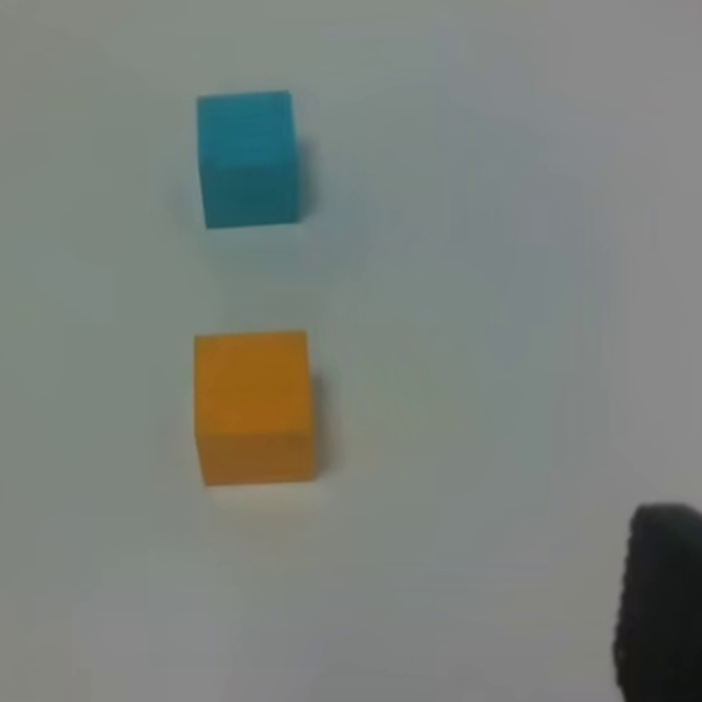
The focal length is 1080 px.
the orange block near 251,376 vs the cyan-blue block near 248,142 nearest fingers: The orange block.
